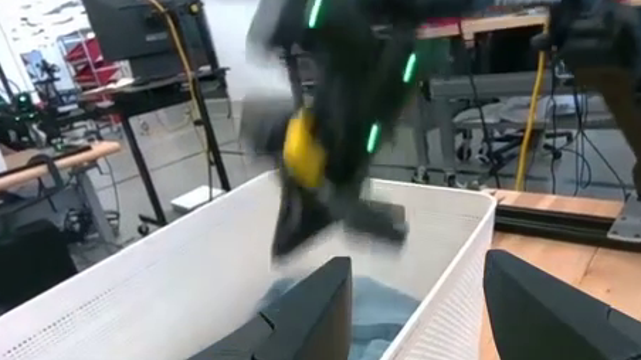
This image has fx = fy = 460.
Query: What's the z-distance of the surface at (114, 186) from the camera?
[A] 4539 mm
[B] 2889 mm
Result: [B]
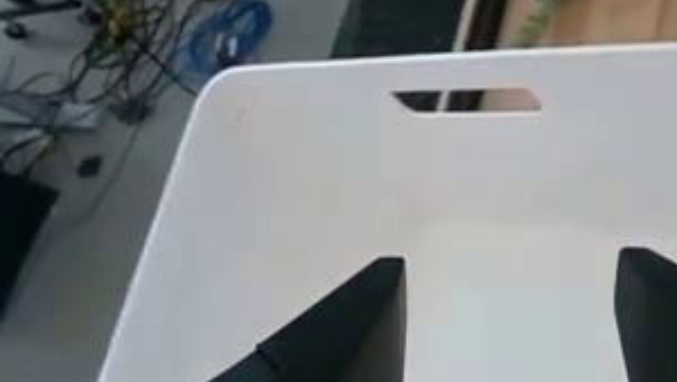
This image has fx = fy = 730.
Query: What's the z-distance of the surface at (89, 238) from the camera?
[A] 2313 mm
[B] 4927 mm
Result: [A]
